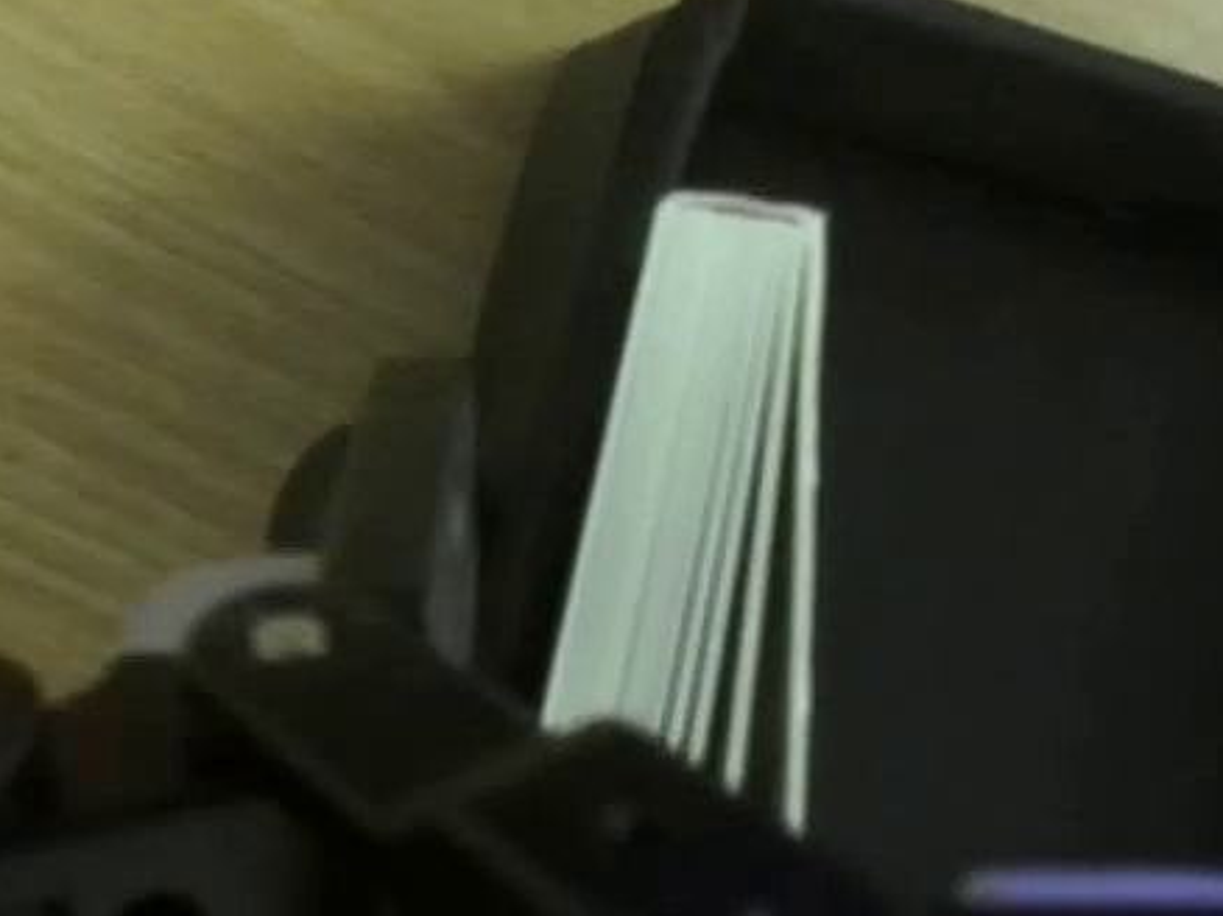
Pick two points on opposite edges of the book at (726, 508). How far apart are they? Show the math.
Physical size ~ 1.9 cm
Edges: (585, 501), (819, 513)
Apparent size = sqrt((819 - 585)**2 + (513 - 501)**2) = 234 px
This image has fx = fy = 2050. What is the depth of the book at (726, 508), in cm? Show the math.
Distance from the camera = focal length * physical size / apparent size = 2050 * 1.9 / 234 = 16.6 cm
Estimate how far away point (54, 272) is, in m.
0.25
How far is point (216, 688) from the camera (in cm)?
11.1
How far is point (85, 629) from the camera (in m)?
0.24
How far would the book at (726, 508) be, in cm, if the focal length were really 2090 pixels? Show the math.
Distance from the camera = focal length * physical size / apparent size = 2090 * 1.9 / 234 = 17.0 cm
